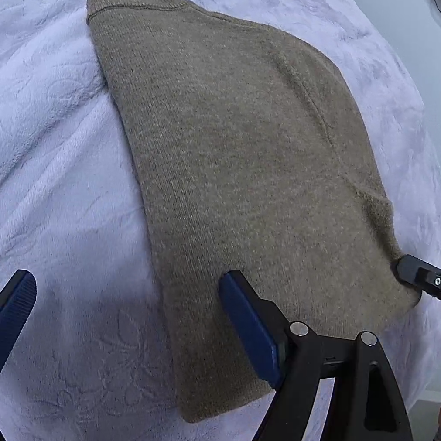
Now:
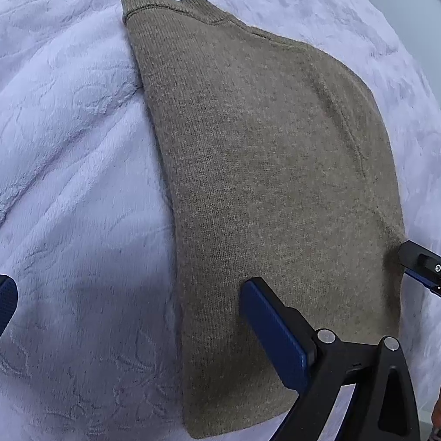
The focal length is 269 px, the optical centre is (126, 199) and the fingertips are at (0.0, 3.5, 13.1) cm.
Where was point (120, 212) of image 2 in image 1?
[95, 194]
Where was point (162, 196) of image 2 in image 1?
[134, 177]
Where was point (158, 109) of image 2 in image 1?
[119, 96]
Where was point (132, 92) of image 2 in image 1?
[103, 84]
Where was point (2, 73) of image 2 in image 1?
out of view
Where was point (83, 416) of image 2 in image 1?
[71, 402]
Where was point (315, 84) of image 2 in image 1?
[275, 60]
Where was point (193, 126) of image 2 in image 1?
[148, 103]
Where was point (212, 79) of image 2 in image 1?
[164, 61]
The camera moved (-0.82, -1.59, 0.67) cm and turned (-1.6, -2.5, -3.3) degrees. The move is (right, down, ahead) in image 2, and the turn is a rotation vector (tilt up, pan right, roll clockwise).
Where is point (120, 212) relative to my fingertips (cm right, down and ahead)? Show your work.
Match in image 1: (95, 194)
Lens distortion: small
Without the rotation = (95, 194) rotated by (1.6, 2.5, 3.3) degrees = (107, 185)
Parallax in y = 185 - 212 = -27 px
Pixels from centre = 185 - 199 = -14 px
Depth = (focal length · move down - pixels from centre · move ahead) / parallax = (269 · (-1.59) - (-14) · 0.67) / (-27) = (-427.71 - (-9.38)) / (-27) = -418.33 / (-27) = 15.5 cm
Right of the camera = (x - centre x) · depth / focal length = (120 - 126) · 15.5 / 269 = -0.3 cm
Down from the camera = (y - centre y) · depth / focal length = (212 - 199) · 15.5 / 269 = 0.7 cm
Offset = (right, down, depth) - fingertips = (-0.3, 0.7, 15.5) - (0.0, 3.5, 13.1) = (-0.3, -2.8, 2.4) cm
Would the fingertips close on that exact spot? no
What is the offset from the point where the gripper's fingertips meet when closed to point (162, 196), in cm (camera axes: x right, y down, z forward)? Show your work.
Match in image 1: (134, 177)
Lens distortion: small
Without the rotation = (134, 177) rotated by (1.6, 2.5, 3.3) degrees = (147, 170)
Parallax in y = 170 - 196 = -26 px
Pixels from centre = 170 - 199 = -29 px
Depth = (focal length · move down - pixels from centre · move ahead) / parallax = (269 · (-1.59) - (-29) · 0.67) / (-26) = (-427.71 - (-19.43)) / (-26) = -408.28 / (-26) = 15.7 cm
Right of the camera = (x - centre x) · depth / focal length = (162 - 126) · 15.7 / 269 = 2.1 cm
Down from the camera = (y - centre y) · depth / focal length = (196 - 199) · 15.7 / 269 = -0.2 cm
Offset = (right, down, depth) - fingertips = (2.1, -0.2, 15.7) - (0.0, 3.5, 13.1) = (2.1, -3.7, 2.6) cm
Would the fingertips close on that exact spot? no
